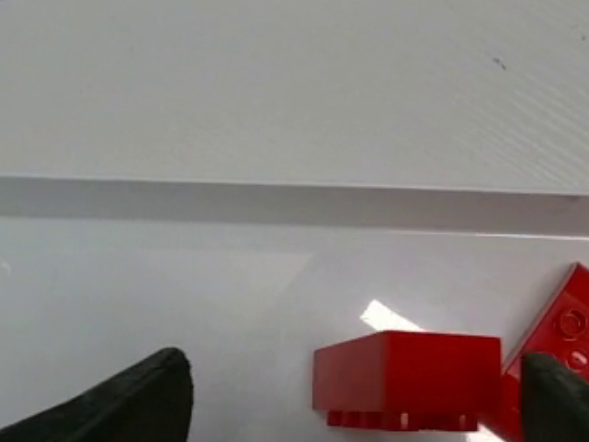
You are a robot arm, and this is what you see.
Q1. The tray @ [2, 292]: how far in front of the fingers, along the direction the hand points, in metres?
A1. That'd be 0.067 metres.

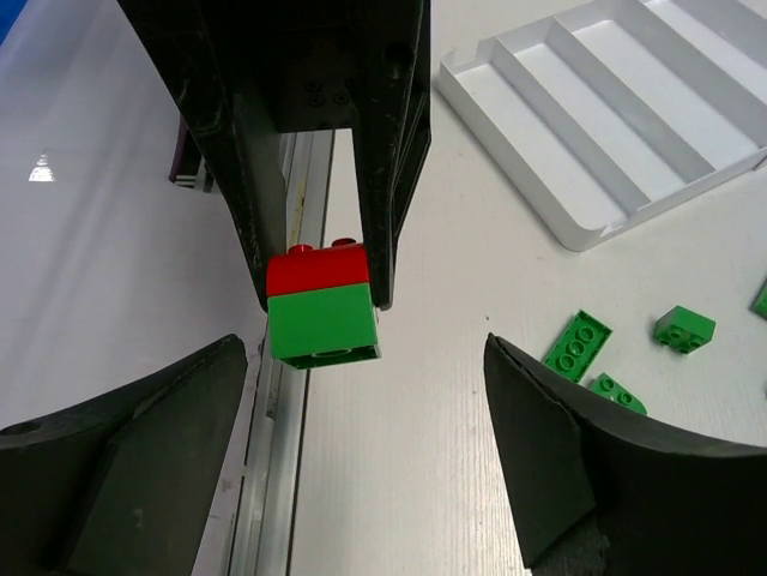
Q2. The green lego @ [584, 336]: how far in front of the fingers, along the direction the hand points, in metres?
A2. That'd be 0.142 metres.

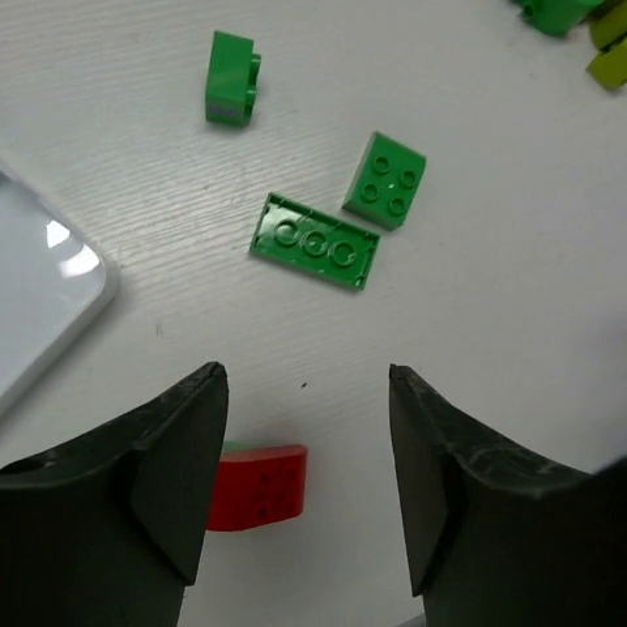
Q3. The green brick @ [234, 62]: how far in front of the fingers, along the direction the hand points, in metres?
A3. That'd be 0.166 metres.

